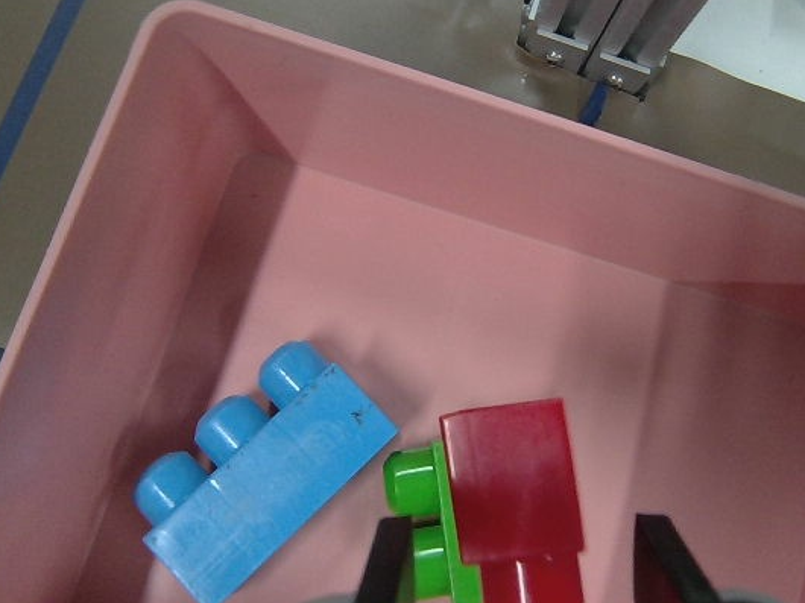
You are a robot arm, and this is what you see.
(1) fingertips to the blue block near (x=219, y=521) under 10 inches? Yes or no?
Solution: yes
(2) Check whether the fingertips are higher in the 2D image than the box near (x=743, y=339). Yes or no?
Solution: no
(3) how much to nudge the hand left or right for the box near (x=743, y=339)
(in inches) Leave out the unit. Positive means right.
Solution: 4.6
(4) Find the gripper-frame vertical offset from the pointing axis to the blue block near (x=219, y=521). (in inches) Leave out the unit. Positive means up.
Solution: -1.4
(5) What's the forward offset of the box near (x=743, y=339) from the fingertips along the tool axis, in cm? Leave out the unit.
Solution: 18.0
